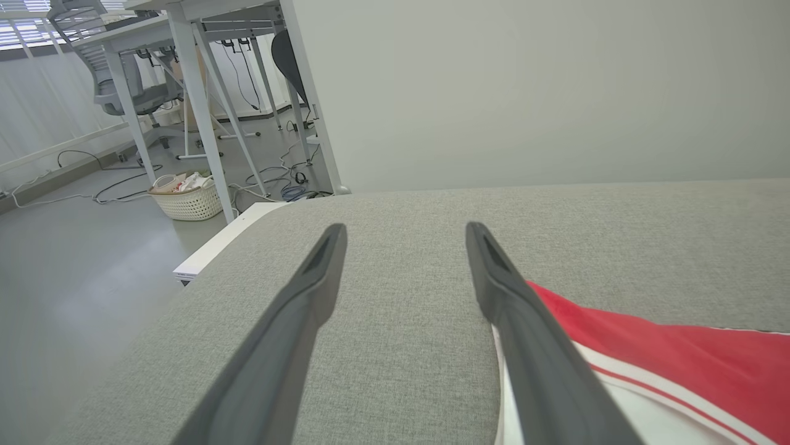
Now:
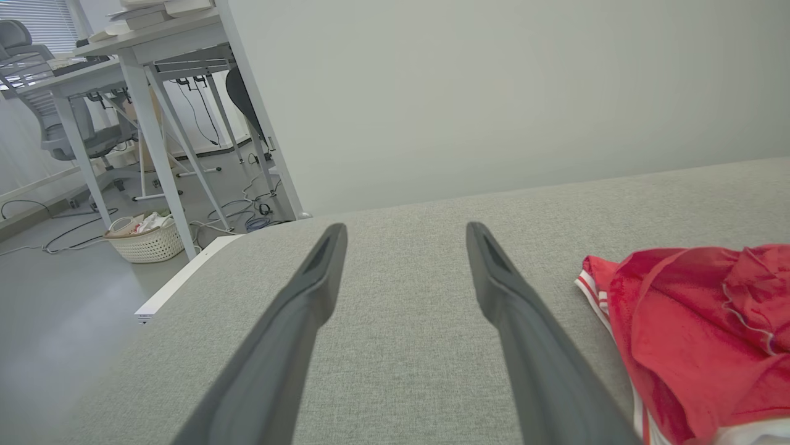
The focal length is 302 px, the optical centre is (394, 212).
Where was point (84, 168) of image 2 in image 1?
[132, 124]
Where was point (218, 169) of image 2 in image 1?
[258, 134]
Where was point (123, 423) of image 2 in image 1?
[155, 400]
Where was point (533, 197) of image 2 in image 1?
[611, 195]
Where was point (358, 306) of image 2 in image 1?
[410, 303]
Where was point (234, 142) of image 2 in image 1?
[274, 108]
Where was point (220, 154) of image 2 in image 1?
[260, 119]
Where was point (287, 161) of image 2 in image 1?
[328, 133]
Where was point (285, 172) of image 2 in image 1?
[327, 143]
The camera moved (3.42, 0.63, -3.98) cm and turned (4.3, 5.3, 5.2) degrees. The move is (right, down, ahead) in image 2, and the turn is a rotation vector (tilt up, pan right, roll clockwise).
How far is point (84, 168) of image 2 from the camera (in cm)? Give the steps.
Match in image 1: (132, 124)
Lens distortion: too large to triangulate
Estimated depth ≈ 143.0 cm
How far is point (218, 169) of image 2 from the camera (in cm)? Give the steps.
Match in image 1: (258, 134)
Lens distortion: small
With the camera's turn undone = (258, 134) rotated by (-4.3, -5.3, -5.2) degrees = (219, 169)
Shift in x = 219 − 218 = 1 px, too small to triangulate
Estimated depth ≈ 244.4 cm
